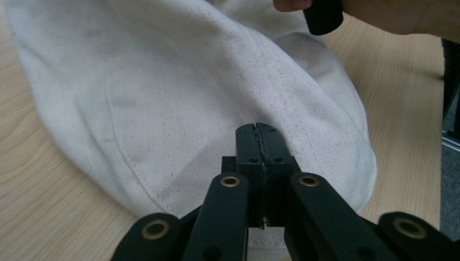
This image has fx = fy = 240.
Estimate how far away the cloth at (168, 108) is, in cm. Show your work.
Actual span: about 21.4 cm
Edges: (37, 108), (362, 108)
Span in pixels = 362 - 37 = 325 px
Depth = focal length * actual span / span in pixels = 240 * 21.4 / 325 = 15.8 cm
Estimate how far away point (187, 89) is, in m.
0.139
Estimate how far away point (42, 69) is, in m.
0.162
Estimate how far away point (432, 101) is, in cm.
19.4
